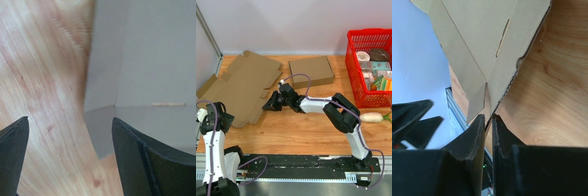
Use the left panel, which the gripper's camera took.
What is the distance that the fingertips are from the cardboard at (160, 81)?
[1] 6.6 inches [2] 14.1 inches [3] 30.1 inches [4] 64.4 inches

1

